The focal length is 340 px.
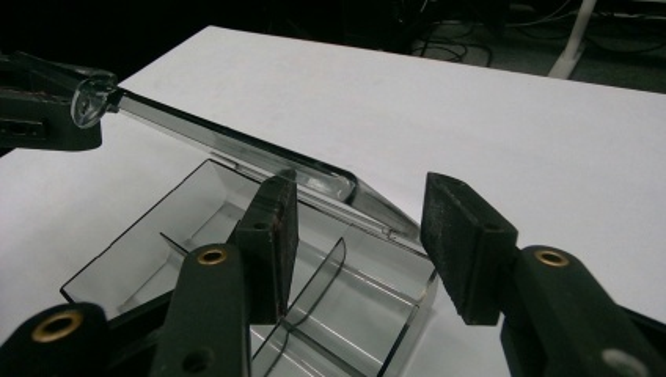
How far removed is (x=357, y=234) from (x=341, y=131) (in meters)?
0.145

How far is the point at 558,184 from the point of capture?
237 millimetres

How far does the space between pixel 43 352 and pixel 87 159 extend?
393mm

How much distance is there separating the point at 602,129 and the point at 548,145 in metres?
0.044

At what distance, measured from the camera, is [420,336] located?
7.39 inches

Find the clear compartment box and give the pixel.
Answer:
(314, 266)

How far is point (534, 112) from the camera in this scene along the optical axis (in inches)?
11.33

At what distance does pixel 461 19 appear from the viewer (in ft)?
5.688

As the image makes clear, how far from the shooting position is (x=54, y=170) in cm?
36.7

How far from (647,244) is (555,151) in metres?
0.085

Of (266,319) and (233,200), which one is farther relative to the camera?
(233,200)

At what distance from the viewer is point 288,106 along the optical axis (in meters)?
0.364

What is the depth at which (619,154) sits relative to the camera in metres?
0.244

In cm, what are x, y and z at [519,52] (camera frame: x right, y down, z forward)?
(83.5, -60.6, 151.5)

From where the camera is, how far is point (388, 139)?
300 mm

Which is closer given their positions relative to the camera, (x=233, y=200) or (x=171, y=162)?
(x=233, y=200)

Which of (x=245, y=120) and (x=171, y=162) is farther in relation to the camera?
(x=245, y=120)

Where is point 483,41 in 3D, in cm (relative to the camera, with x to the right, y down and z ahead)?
(72.4, -70.5, 163.2)
